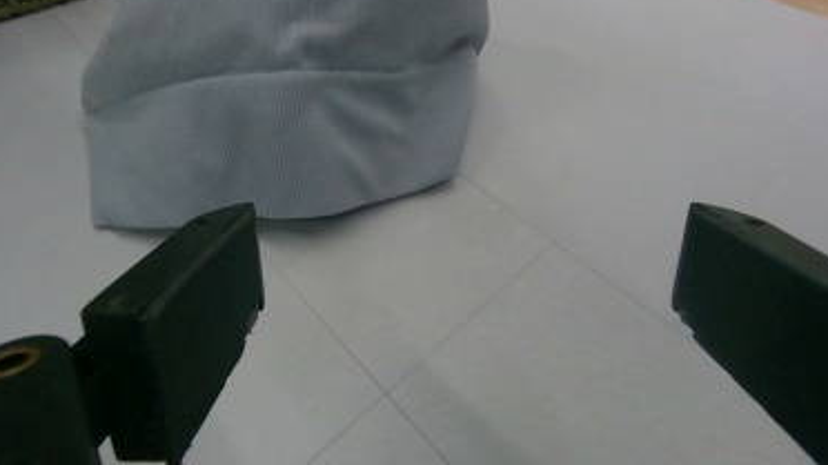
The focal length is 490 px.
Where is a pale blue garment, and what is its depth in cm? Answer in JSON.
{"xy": [279, 81], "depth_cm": 17.5}
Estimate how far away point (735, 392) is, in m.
0.162
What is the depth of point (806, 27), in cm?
32.6
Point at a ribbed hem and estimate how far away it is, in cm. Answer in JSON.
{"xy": [306, 143], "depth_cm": 18.4}
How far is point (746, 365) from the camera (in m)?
0.077
